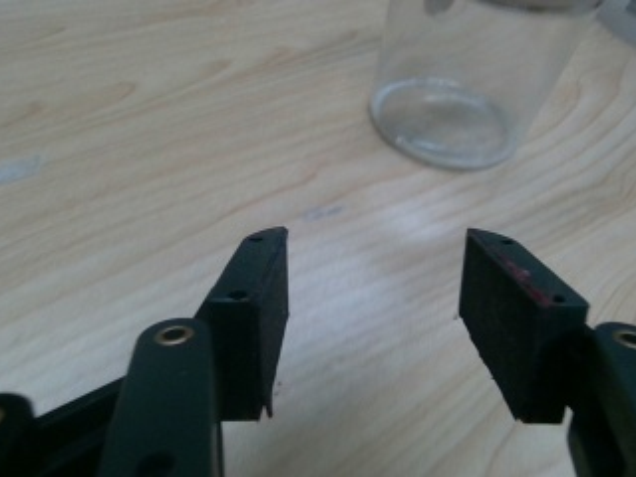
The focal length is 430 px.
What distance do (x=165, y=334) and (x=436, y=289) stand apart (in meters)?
0.11

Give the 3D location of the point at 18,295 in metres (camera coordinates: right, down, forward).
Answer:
(-0.099, 0.019, 0.146)

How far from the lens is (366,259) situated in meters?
0.17

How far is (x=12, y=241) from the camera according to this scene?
0.16 meters

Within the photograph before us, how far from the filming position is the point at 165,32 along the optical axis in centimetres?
24.5

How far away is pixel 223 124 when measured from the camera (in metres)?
0.20

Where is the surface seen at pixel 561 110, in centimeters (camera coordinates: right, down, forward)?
(13.7, -7.2, 23.6)

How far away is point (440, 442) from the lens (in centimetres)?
12.9

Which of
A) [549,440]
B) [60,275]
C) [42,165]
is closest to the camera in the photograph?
[549,440]

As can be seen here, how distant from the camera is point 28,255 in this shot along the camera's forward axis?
0.15 metres

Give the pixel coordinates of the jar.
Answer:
(470, 84)

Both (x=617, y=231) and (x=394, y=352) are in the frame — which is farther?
(x=617, y=231)

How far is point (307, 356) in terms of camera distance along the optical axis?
0.464 feet

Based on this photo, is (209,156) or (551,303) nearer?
(551,303)

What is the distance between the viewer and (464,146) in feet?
0.63

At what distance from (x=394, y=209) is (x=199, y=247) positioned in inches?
3.16

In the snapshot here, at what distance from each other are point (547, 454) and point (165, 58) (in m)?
0.24

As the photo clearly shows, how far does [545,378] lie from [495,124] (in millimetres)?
136
